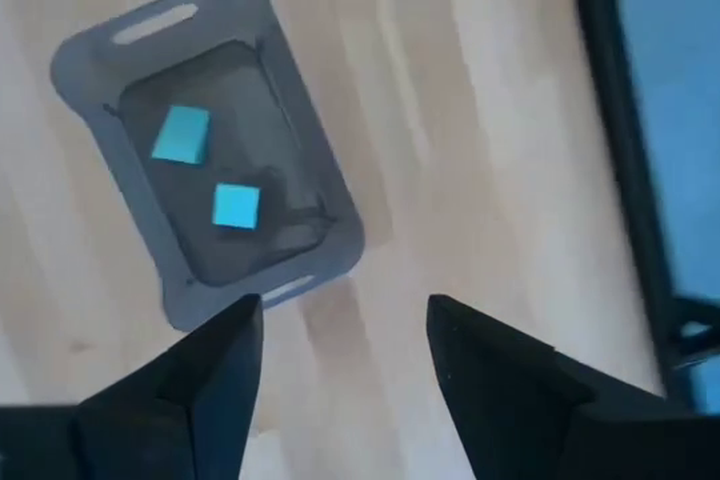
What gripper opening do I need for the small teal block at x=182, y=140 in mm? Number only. 33
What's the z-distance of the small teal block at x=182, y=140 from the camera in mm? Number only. 314
